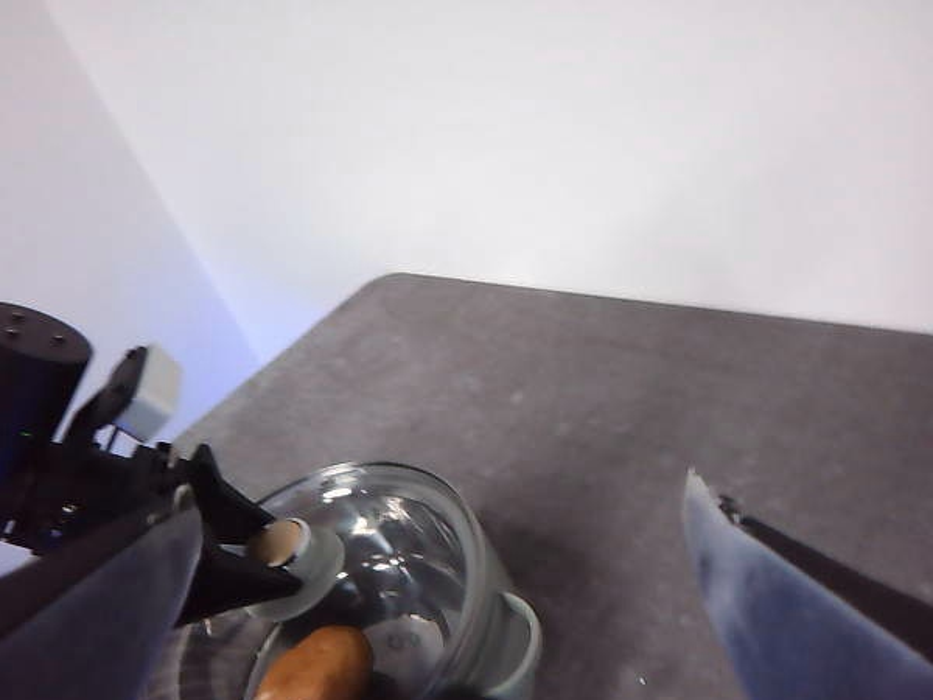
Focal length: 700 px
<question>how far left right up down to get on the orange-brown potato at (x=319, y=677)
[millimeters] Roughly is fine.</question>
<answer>Move 82 millimeters left and 278 millimeters down to align with the orange-brown potato at (x=319, y=677).</answer>
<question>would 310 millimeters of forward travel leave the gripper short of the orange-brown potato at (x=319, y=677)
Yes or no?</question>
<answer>No</answer>
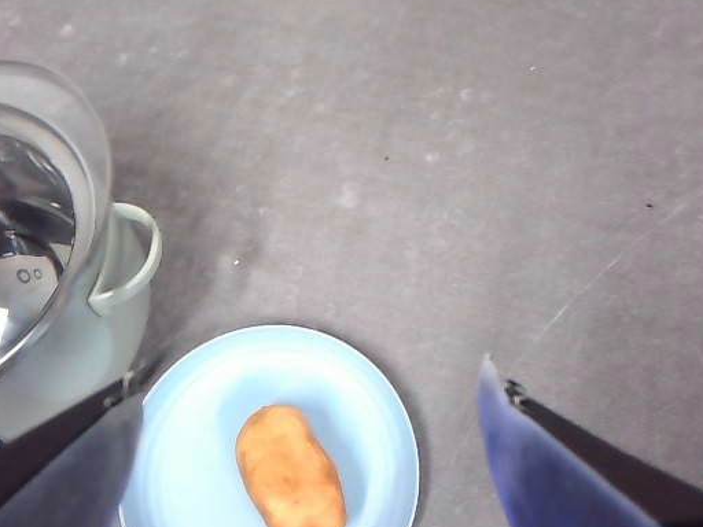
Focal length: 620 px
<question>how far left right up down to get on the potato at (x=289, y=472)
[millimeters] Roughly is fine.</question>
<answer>Move 14 millimeters left and 180 millimeters down to align with the potato at (x=289, y=472).</answer>
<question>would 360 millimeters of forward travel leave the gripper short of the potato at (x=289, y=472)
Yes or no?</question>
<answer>No</answer>
